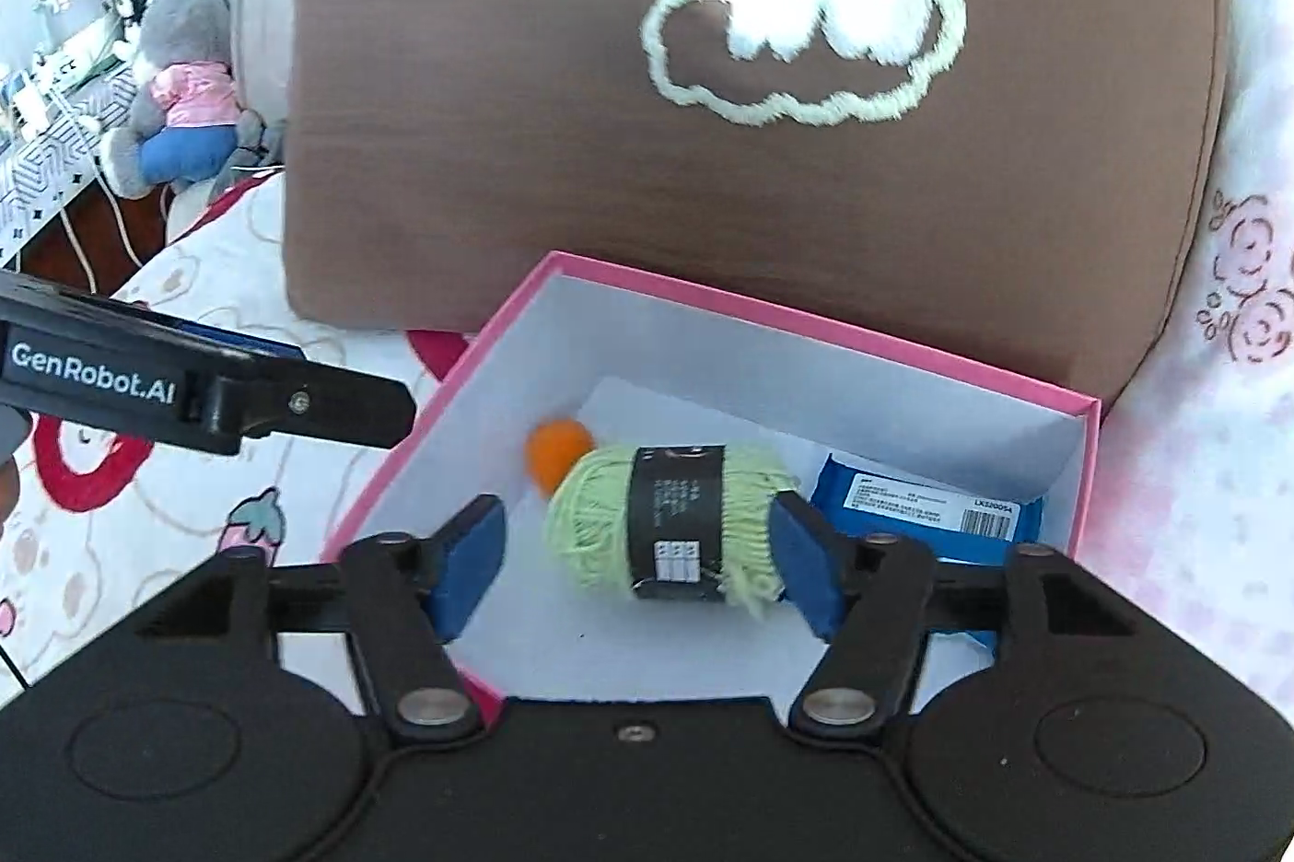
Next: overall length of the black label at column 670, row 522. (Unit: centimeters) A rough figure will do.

7 centimeters

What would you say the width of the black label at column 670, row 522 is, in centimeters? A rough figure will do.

4 centimeters

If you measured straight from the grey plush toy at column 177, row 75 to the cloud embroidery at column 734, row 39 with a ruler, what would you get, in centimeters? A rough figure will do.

97 centimeters

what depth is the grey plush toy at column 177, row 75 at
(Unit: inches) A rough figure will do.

32 inches

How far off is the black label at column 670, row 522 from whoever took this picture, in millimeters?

294 millimeters

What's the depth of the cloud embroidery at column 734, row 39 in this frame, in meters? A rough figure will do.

0.28 meters

